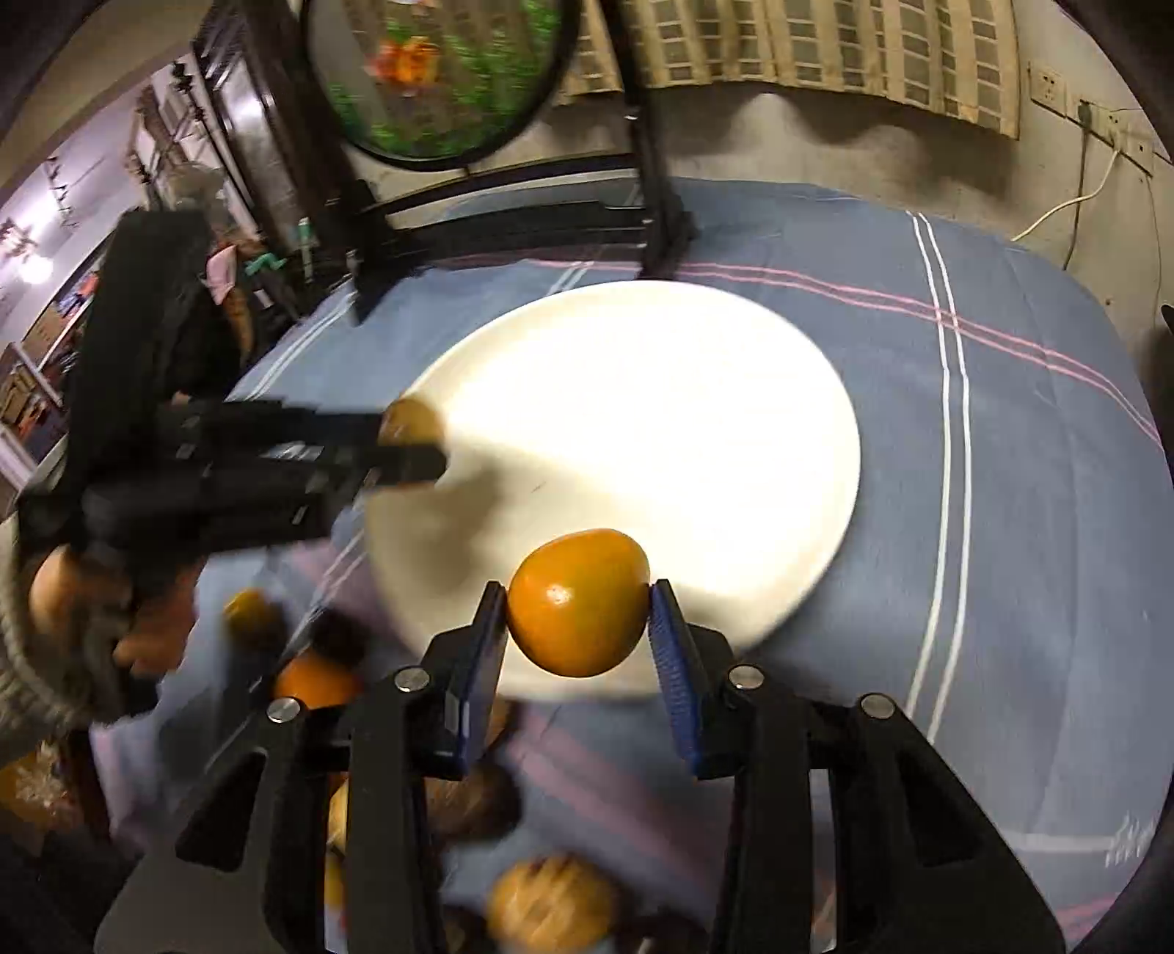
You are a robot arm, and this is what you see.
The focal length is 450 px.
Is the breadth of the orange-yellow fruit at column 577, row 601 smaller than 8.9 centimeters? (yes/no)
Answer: yes
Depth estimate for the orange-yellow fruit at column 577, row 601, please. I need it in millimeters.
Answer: Its depth is about 104 millimeters.
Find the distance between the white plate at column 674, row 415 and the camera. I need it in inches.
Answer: Close to 9.3 inches.
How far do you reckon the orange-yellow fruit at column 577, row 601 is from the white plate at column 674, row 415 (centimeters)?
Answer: approx 15.5 centimeters
